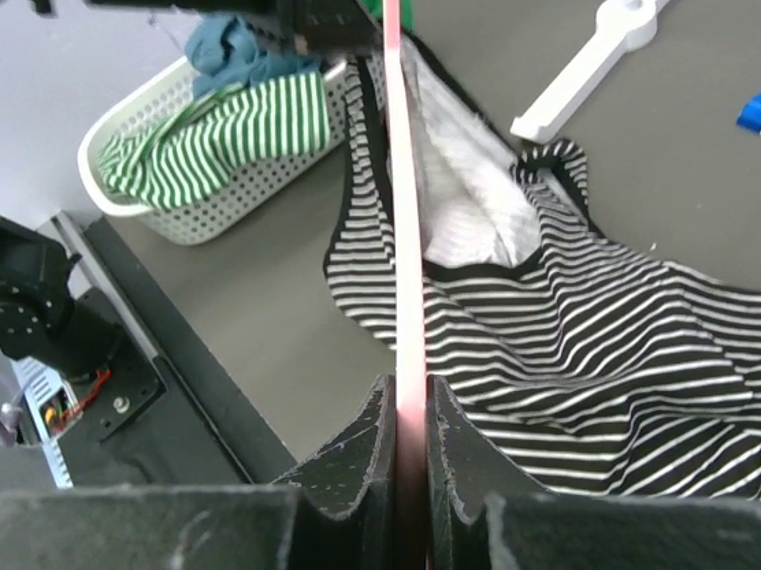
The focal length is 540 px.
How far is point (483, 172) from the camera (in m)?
0.425
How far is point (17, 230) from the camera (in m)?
0.433
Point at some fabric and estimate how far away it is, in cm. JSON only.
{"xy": [689, 414], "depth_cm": 31.5}
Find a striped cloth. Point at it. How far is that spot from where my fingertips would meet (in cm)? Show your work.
Where the fingertips would meet: at (414, 386), depth ≈ 14.9 cm
Striped cloth: at (169, 166), depth ≈ 47.4 cm
Ahead = object depth - fingertip depth = 47.4 - 14.9 = 32.5 cm
Right of the fingertips ≈ -22.7 cm
Down from the fingertips ≈ -15.1 cm
Straight-line distance = √(ahead² + right² + down²) = √(32.5² + (-22.7)² + (-15.1)²) = 42.4 cm
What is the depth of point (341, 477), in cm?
7.9
